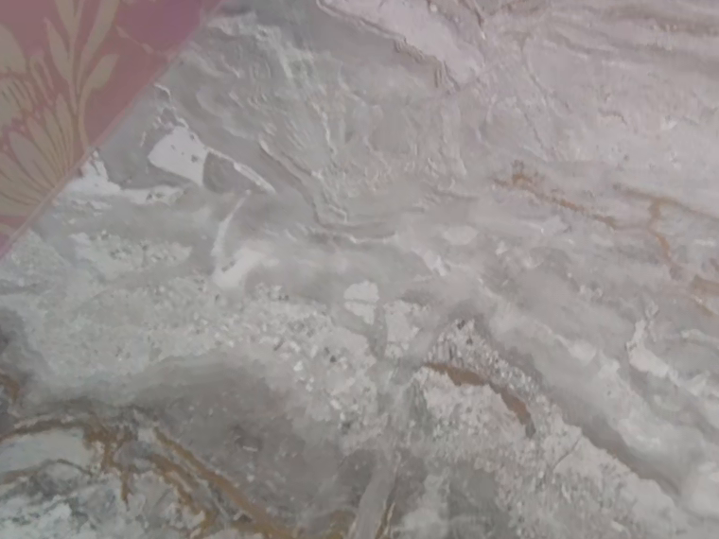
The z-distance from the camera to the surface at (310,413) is 18.9 centimetres.
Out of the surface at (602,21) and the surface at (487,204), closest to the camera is the surface at (487,204).
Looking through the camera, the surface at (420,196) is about 23.6 centimetres away.
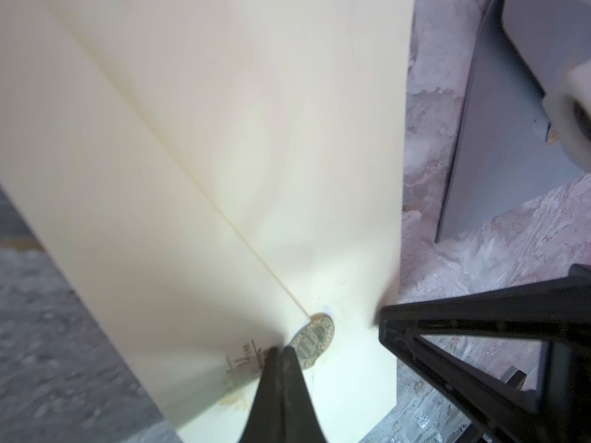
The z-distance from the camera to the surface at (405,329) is 11.9 centimetres.
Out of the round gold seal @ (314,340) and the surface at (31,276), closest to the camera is the surface at (31,276).
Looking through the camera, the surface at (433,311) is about 11.0 centimetres away.
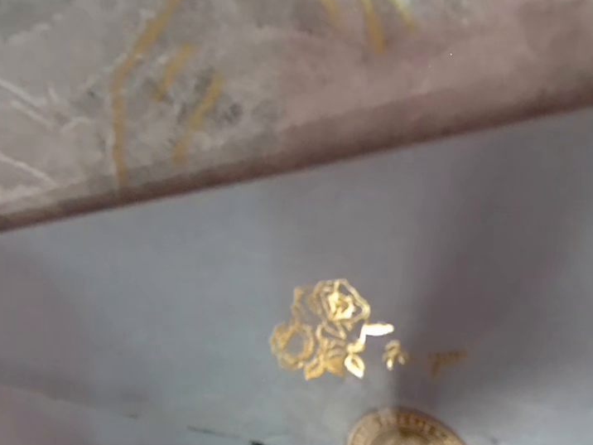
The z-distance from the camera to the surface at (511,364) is 9.0 centimetres.
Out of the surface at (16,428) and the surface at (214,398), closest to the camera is the surface at (214,398).
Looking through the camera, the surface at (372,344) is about 9.8 centimetres away.
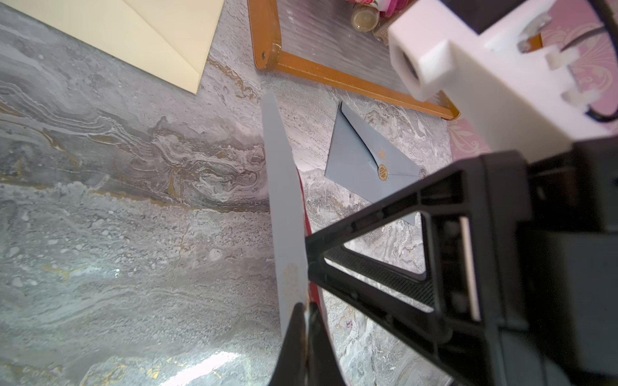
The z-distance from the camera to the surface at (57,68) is 14.5 centimetres.
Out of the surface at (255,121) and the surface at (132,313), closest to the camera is the surface at (132,313).
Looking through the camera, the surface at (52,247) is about 13.5 centimetres away.
